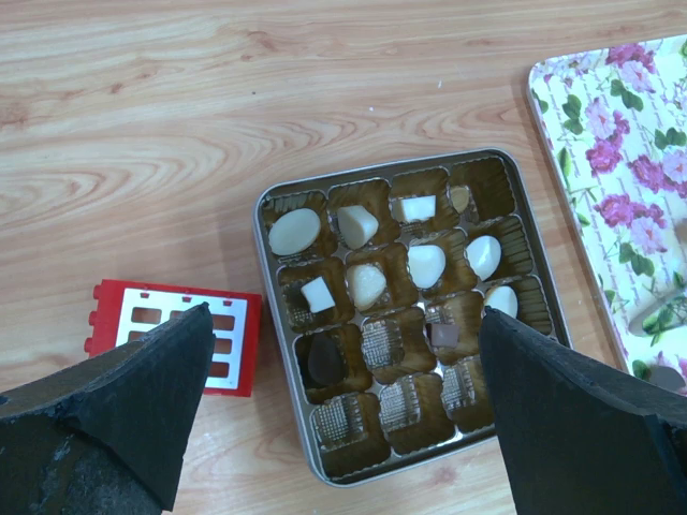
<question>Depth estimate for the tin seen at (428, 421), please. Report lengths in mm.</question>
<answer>306</answer>
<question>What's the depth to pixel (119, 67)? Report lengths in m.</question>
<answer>0.335</answer>
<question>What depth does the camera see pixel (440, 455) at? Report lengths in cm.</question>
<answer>27.2</answer>
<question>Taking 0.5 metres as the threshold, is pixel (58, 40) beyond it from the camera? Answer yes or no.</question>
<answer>No</answer>
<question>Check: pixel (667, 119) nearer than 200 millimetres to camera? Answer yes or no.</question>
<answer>No</answer>
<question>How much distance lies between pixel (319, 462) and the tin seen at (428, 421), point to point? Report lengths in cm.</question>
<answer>8.4</answer>
